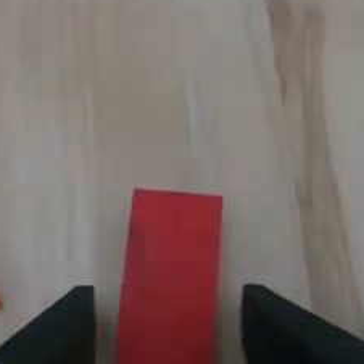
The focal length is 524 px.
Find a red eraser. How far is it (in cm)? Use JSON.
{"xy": [166, 310], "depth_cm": 10.9}
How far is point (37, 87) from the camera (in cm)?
13.4
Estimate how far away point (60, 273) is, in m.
0.117
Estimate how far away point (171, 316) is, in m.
0.108
